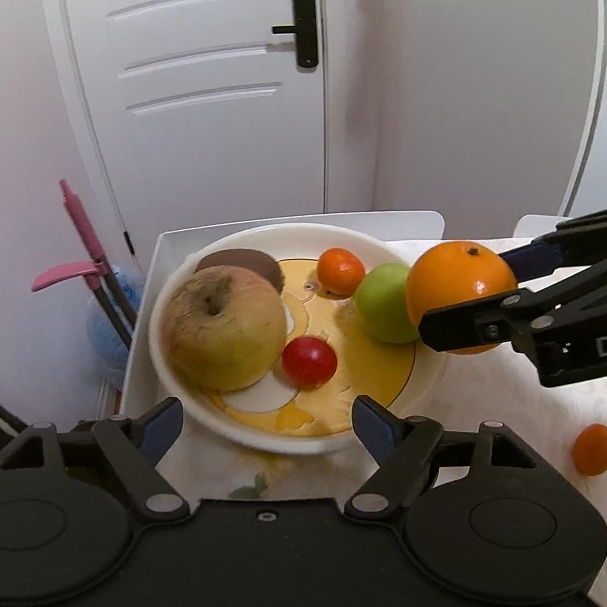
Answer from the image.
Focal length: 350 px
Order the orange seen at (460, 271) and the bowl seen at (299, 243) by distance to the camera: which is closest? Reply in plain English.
The orange is closer to the camera.
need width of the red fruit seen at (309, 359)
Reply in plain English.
Best guess: 30mm.
